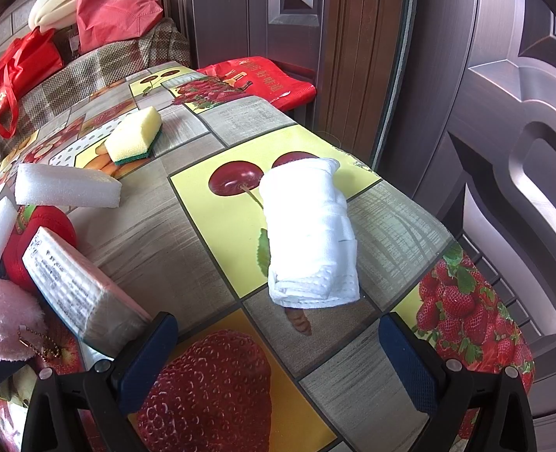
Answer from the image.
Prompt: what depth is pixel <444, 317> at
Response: I'd estimate 10.1 centimetres.

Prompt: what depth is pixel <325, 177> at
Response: I'd estimate 11.0 centimetres.

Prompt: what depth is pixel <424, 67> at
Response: I'd estimate 26.8 centimetres.

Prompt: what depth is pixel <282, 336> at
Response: I'd estimate 10.3 centimetres.

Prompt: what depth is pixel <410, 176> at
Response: I'd estimate 40.9 centimetres.

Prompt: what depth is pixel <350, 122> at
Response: I'd estimate 32.5 centimetres.

